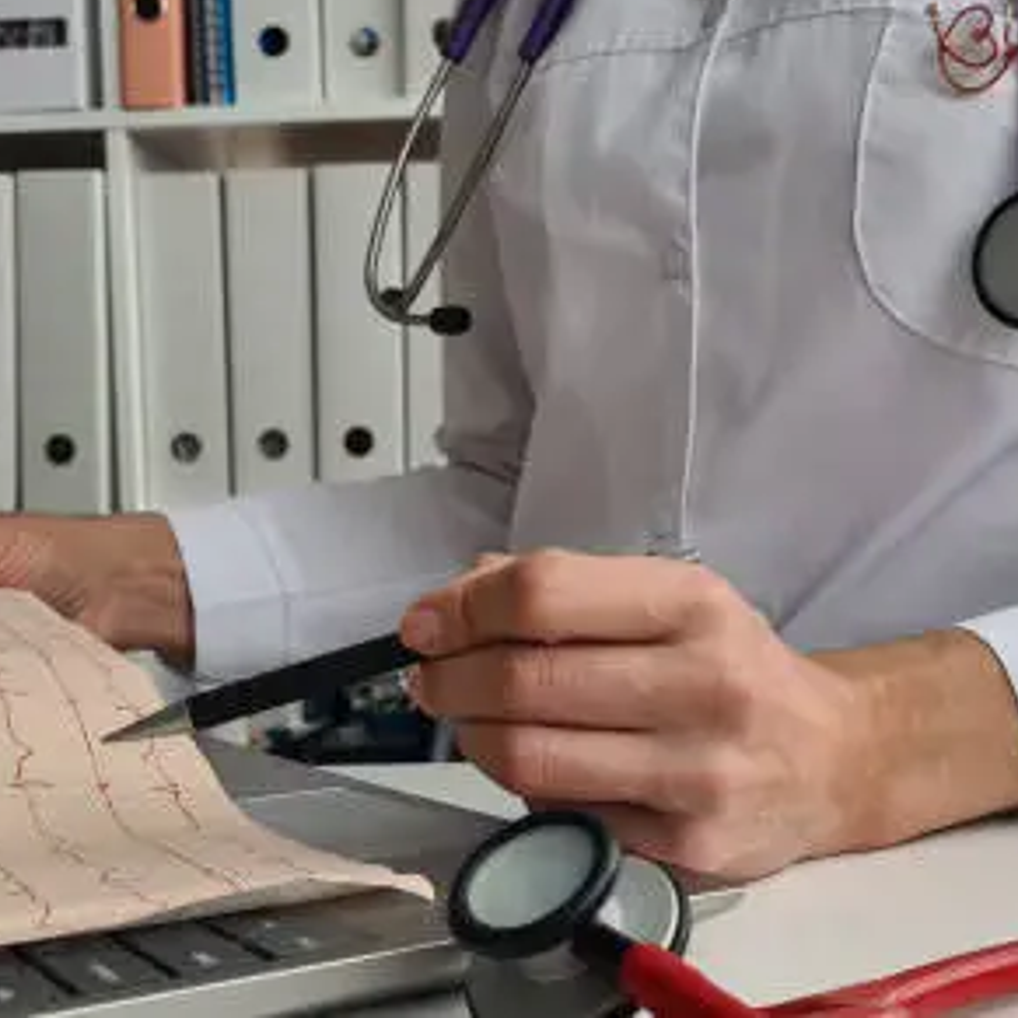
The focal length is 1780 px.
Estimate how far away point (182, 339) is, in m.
1.570
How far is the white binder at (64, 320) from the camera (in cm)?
156.2
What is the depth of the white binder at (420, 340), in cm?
154.9
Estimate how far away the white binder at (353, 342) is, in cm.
153.8
